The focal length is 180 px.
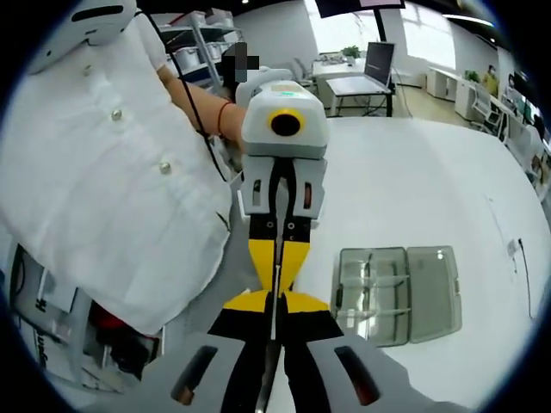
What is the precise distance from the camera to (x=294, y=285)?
0.311m

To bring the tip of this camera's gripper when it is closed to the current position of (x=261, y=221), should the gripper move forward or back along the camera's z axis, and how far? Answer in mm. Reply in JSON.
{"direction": "forward", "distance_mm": 25}

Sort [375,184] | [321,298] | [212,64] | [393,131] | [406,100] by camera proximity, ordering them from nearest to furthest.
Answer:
[321,298] → [375,184] → [393,131] → [212,64] → [406,100]

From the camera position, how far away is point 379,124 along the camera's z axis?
1.918 feet

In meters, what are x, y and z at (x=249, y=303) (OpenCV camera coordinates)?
(-0.015, 0.051, 0.090)

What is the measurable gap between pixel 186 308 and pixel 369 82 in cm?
110.8

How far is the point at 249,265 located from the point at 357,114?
260.4cm

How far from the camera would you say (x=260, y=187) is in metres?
0.161

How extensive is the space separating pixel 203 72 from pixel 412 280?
2.505 metres

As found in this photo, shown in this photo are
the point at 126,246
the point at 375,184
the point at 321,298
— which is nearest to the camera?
the point at 126,246

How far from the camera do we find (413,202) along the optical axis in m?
0.340

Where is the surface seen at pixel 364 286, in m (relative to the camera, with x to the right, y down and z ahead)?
(0.153, 0.133, 0.270)

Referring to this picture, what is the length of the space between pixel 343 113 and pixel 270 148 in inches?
103.93

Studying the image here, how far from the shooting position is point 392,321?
0.213 meters

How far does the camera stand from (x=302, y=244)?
144mm

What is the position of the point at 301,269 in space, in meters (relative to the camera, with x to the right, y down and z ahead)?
(0.048, 0.112, 0.327)

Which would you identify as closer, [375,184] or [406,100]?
[375,184]

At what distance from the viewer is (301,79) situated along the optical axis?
2421 millimetres

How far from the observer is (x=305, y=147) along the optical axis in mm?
153

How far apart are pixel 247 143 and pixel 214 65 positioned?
6.620ft

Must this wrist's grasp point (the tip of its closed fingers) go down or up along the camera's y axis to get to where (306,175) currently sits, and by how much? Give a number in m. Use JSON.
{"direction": "up", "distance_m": 0.093}

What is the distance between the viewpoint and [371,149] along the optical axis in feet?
1.635

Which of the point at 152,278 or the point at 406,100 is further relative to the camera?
the point at 406,100

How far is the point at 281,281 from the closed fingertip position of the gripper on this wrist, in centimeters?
0.9

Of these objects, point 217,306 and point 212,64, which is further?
point 212,64

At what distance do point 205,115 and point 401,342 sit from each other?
47.5 cm

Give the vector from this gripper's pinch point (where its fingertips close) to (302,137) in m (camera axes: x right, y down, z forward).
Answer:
(0.018, -0.122, 0.015)
